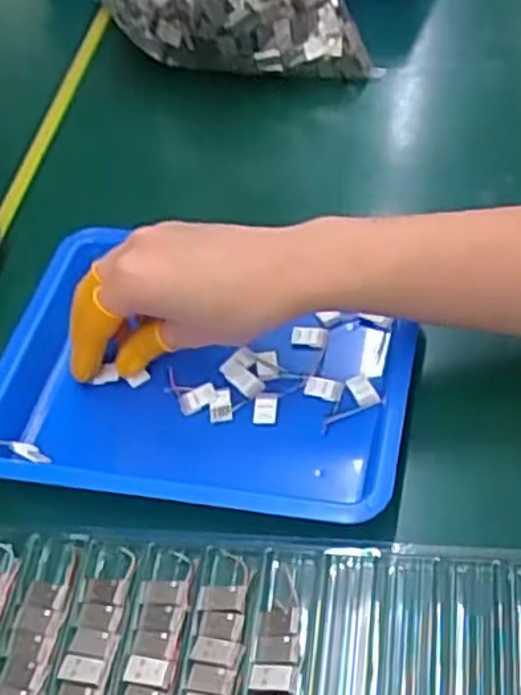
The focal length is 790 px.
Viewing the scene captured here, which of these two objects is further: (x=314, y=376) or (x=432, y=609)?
(x=314, y=376)

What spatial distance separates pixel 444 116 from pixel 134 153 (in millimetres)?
254

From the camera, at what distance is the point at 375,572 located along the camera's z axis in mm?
360

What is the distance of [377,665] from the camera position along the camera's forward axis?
33.7 centimetres

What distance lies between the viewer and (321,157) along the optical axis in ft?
2.190

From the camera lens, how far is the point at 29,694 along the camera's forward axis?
34.4 cm

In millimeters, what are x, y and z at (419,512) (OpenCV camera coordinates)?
(91, 95, 438)

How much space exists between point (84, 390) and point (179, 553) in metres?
0.117

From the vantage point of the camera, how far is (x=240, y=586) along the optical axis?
36.2 centimetres

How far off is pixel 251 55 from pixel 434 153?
15.6 centimetres

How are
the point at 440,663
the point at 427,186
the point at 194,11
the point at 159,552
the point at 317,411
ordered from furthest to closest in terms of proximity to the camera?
the point at 427,186 > the point at 194,11 > the point at 317,411 > the point at 159,552 > the point at 440,663

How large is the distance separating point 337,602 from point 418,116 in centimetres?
39.7

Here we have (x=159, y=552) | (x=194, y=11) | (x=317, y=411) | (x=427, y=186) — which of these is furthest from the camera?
(x=427, y=186)

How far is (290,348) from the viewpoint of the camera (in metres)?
0.452

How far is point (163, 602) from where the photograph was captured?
362 mm

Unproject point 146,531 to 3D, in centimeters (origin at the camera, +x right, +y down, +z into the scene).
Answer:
(-5.6, 9.2, 39.5)

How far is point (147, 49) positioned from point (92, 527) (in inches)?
14.92

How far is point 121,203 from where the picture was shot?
0.715 metres

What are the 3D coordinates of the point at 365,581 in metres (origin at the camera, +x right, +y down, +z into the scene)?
(0.049, 0.111, 0.359)

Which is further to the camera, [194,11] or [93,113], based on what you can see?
[93,113]

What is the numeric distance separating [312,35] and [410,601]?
42.1 centimetres

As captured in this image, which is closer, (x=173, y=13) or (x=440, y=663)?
(x=440, y=663)

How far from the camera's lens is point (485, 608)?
34.2 cm
